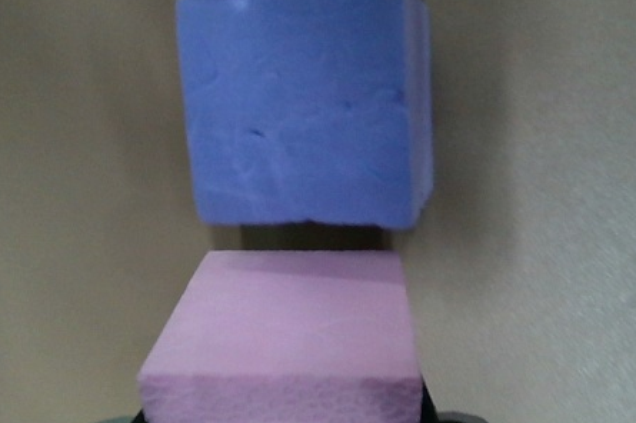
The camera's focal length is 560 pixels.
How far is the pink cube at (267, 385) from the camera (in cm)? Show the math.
Real size ≈ 5.6 cm
Edge pixels: (139, 385), (420, 385)
Size in pixels = 420 - 139 = 281 px
Depth = focal length · real size / size in pixels = 560 · 5.6 / 281 = 11.2 cm
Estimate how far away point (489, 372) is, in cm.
18.4
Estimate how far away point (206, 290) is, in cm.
14.0
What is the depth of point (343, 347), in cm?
11.6
